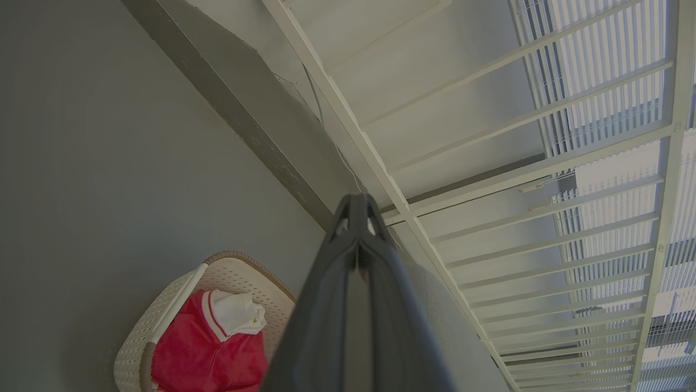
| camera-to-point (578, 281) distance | 110.4 cm. |
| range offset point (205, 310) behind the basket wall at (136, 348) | 9.8 cm. |
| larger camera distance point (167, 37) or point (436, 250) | Point (436, 250). |
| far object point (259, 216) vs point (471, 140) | Point (471, 140). |
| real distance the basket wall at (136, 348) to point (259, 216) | 38.5 cm. |
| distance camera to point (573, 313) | 119.8 cm. |
